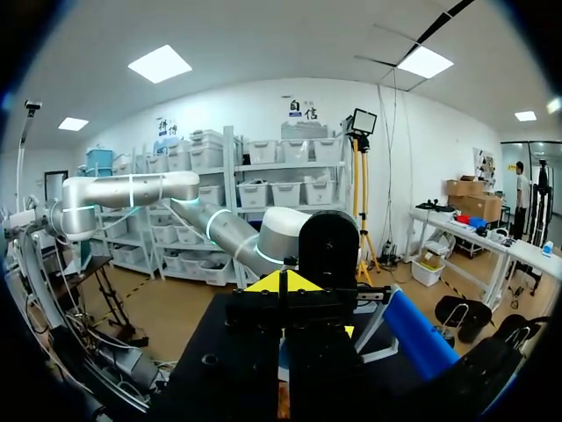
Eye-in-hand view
In camera coordinates, the spot at pixel (344, 134) has a depth of 170 centimeters.
Looking through the camera, the spot at pixel (434, 192) is about 232 centimeters away.
The camera sees the spot at pixel (342, 169) at a depth of 202 centimeters.
The spot at pixel (143, 130) has a depth from the camera of 221 centimeters.
In this image, the depth of the spot at pixel (433, 153) is roughly 222 centimeters.
The distance between the lens and the spot at pixel (211, 252) is 213 centimeters.
The spot at pixel (192, 248) appears at a camera distance of 192 centimeters.
